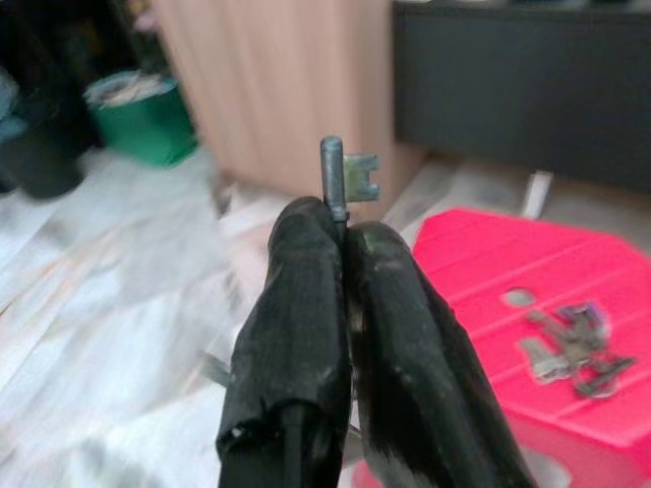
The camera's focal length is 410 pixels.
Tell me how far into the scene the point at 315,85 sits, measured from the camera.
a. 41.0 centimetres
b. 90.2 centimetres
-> b
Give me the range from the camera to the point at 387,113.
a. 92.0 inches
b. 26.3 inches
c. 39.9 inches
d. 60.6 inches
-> c
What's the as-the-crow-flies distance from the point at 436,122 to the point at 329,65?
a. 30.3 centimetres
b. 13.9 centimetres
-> a
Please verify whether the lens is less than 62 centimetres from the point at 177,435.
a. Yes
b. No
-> b
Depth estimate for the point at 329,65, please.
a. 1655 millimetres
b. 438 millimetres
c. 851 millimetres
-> c
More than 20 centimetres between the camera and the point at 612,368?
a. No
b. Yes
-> b
